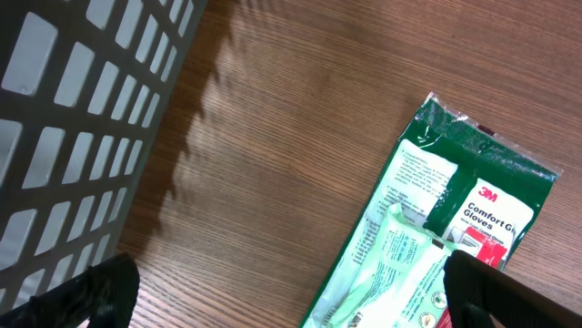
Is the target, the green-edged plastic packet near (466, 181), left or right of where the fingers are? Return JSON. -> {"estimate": "right"}
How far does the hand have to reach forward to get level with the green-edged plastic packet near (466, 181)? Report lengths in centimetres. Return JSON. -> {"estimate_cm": 15.0}
